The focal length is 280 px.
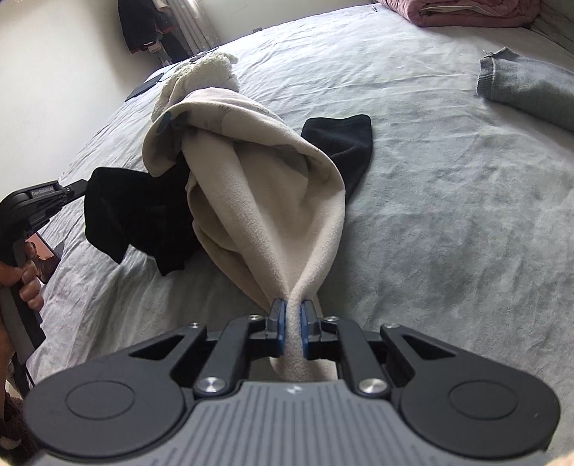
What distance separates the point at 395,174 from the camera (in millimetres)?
260

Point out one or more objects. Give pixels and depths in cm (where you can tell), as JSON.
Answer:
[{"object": "beige fleece garment", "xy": [253, 186]}, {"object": "grey bed sheet", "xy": [438, 234], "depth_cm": 20.2}, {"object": "grey garment", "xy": [534, 90]}, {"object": "black garment", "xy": [135, 219], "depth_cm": 25.7}]

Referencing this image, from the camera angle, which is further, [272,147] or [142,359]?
[272,147]

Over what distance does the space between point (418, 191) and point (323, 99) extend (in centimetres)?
25.9

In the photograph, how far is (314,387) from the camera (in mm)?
55

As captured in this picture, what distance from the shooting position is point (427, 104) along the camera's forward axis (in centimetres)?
31.8

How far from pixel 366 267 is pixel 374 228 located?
0.127 ft

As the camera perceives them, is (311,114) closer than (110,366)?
No

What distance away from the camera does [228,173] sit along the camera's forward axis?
163mm

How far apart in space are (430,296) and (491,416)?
154 mm

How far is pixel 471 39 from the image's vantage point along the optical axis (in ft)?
1.419

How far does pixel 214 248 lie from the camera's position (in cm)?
18.5

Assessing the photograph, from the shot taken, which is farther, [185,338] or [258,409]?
[185,338]

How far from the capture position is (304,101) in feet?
1.410

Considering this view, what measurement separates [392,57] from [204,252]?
1.681 feet

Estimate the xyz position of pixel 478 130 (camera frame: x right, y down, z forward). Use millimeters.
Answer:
(232, -127, 258)

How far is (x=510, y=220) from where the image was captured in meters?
0.181

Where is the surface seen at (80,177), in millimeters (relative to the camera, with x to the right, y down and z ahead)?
(-710, -196, 737)
